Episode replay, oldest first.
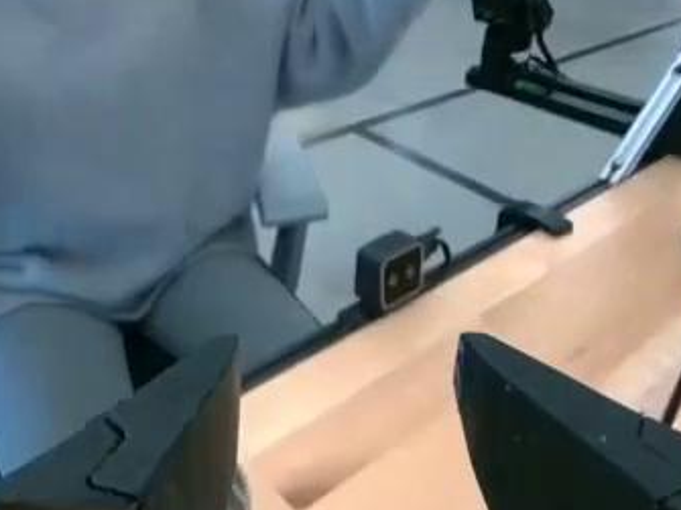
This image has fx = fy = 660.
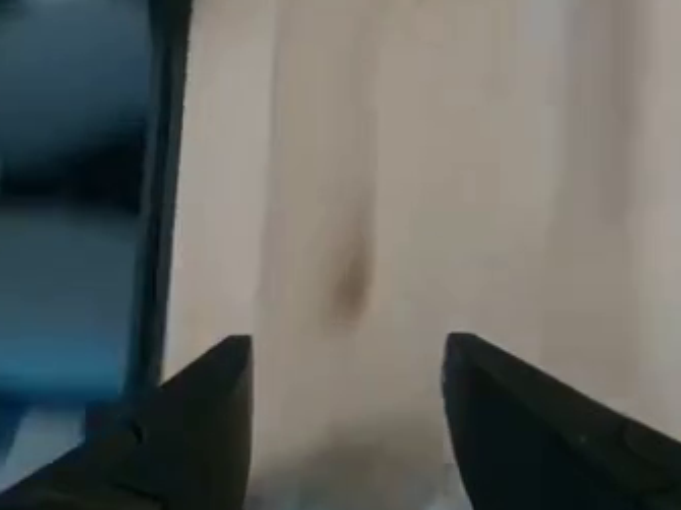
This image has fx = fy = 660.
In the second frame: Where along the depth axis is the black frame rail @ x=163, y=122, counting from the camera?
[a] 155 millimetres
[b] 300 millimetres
b
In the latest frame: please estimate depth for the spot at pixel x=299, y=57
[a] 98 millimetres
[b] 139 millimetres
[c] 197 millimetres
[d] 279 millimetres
d
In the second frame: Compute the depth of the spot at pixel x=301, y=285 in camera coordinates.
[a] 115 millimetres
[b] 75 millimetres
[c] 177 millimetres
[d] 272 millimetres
d
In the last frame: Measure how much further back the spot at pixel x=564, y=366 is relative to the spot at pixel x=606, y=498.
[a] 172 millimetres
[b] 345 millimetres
a
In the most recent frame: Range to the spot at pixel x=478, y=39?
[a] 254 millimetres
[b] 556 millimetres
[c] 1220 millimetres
a
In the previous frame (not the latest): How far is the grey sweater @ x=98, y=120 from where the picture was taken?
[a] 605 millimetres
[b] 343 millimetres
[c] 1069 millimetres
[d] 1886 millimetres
a
